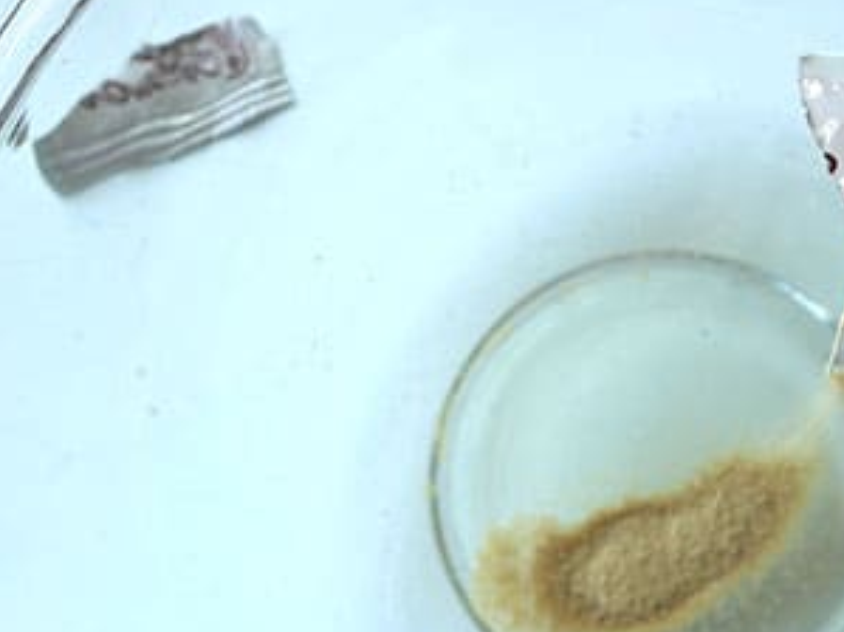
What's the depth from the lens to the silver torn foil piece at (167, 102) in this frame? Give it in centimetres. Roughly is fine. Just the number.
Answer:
50
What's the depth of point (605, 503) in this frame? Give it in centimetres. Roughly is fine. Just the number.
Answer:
55
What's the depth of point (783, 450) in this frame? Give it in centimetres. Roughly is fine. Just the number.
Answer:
56
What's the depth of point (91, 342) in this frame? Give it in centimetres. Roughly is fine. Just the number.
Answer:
50
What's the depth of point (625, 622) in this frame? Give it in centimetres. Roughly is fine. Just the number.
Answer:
55
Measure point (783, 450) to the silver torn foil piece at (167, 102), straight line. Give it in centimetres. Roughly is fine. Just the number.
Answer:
17
